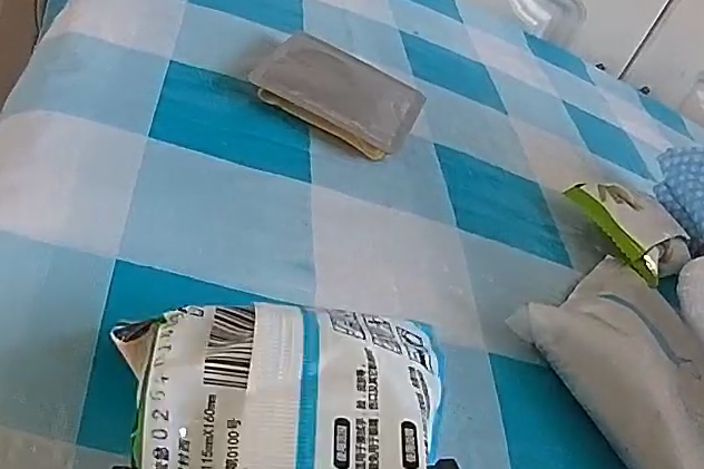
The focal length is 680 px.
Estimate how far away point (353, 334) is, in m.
0.14
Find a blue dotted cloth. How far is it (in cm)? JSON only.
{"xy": [701, 187], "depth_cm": 29.9}
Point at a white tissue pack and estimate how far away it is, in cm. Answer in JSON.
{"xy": [674, 426], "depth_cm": 18.8}
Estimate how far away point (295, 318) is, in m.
0.14
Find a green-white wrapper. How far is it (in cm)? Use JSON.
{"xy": [623, 224], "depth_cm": 26.4}
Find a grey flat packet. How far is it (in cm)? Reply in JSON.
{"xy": [335, 94], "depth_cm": 26.0}
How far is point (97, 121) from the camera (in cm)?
21.3
